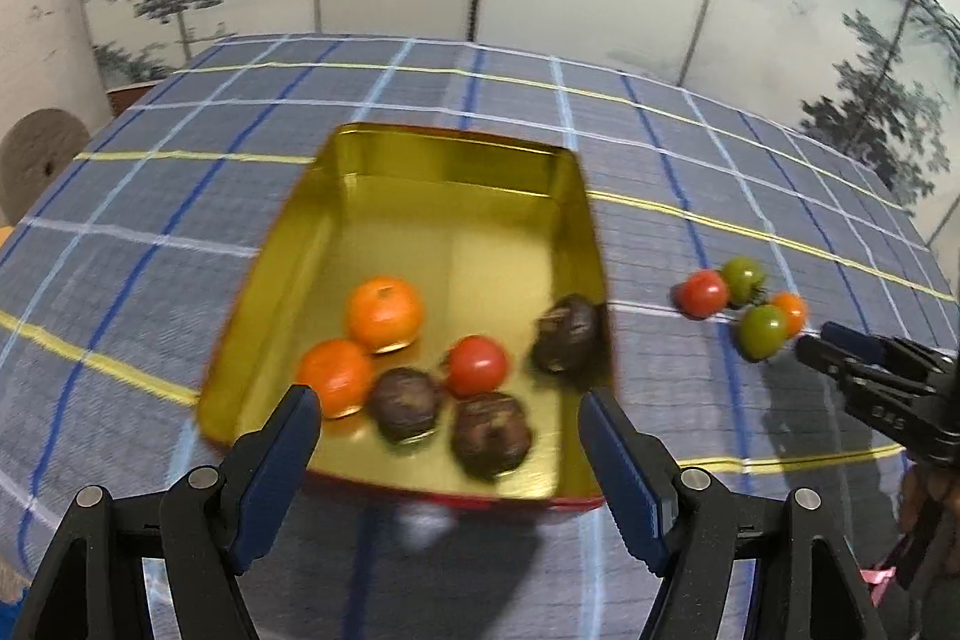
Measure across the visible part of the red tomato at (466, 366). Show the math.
Real span ≈ 3.2 cm
Endpoints: (443, 372), (508, 357)
Span in pixels = sqrt((508 - 443)^2 + (372 - 357)^2) = 67 px
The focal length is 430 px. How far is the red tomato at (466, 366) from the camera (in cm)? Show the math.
Depth = focal length * real span / span in pixels = 430 * 3.2 / 67 = 20.5 cm
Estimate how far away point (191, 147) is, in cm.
35.3
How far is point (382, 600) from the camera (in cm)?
14.5
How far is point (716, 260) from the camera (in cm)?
29.3
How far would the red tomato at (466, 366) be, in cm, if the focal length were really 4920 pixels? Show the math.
Depth = focal length * real span / span in pixels = 4920 * 3.2 / 67 = 235.0 cm
